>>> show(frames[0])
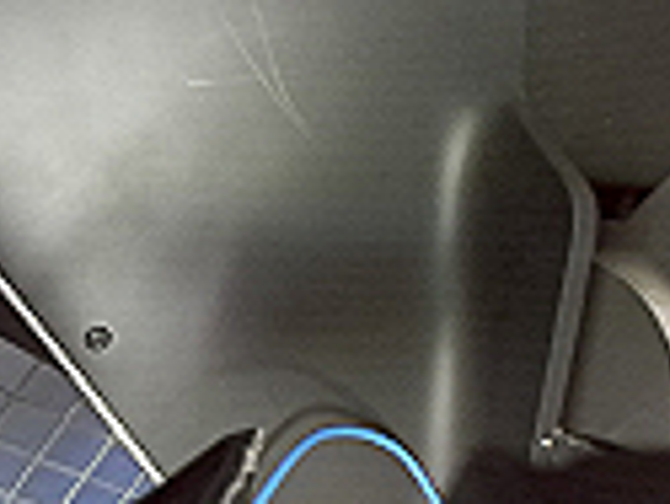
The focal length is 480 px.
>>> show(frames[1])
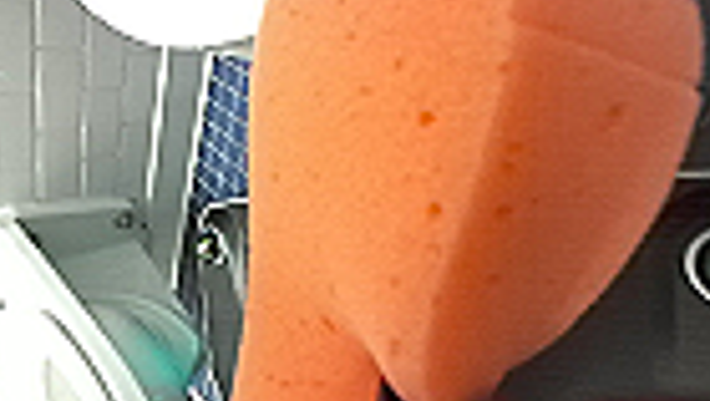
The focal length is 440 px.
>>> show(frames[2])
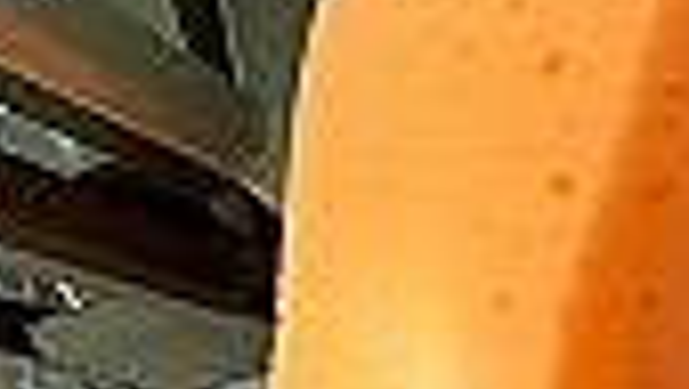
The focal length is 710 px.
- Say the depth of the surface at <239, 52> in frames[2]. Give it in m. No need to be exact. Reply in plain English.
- I'd estimate 0.48 meters.
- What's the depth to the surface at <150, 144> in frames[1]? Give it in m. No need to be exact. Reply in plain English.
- 1.07 meters from the camera.
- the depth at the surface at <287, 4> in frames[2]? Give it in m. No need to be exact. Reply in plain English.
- Estimated at 0.45 meters.
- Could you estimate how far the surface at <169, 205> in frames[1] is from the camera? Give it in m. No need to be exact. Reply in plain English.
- Its depth is about 1.19 meters.
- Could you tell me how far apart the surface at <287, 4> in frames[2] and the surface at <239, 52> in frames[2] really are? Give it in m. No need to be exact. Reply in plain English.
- Roughly 0.05 meters in a straight line.
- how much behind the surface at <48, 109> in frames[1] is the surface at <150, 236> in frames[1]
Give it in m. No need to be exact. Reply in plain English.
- Looks like 0.34 meters.
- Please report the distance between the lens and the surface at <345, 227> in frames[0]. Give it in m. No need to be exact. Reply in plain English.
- Close to 0.20 meters.
